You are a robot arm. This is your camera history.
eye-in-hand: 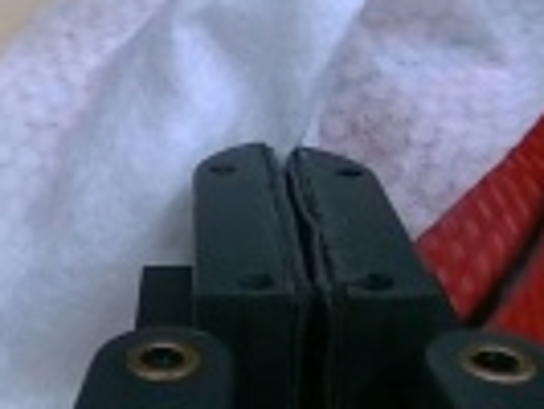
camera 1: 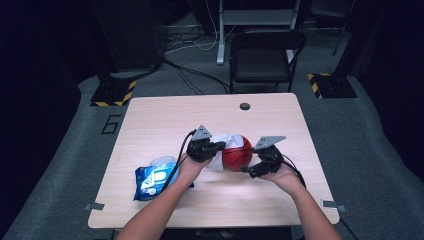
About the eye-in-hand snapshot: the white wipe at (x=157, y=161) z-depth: 11.3 cm
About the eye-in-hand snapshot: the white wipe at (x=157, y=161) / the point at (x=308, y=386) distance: 4.2 cm
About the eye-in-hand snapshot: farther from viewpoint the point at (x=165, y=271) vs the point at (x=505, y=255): the point at (x=505, y=255)
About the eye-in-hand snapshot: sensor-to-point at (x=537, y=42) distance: 12.7 cm
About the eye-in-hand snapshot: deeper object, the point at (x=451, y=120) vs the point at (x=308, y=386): the point at (x=451, y=120)
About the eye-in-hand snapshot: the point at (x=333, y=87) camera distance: 12.8 cm
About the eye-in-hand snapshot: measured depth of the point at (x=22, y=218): 13.2 cm
